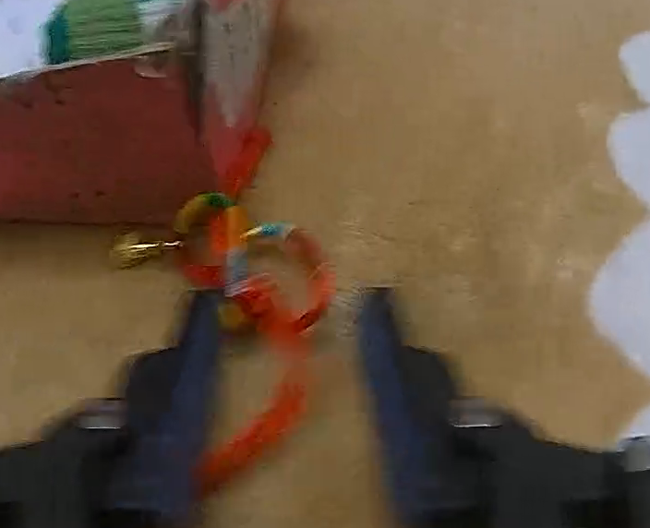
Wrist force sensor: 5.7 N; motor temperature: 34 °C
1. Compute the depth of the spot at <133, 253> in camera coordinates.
Its depth is about 5.3 in.
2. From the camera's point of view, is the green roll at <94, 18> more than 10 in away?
No.
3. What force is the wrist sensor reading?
5.7 N
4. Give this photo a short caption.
Gripper over a colourful corded trinket
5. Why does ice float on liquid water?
Ice floats because it is less dense than liquid water.
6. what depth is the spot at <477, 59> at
I'd say 6.6 in.
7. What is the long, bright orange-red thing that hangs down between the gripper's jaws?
A cord or strap
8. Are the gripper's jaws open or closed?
The gripper's jaws are open.
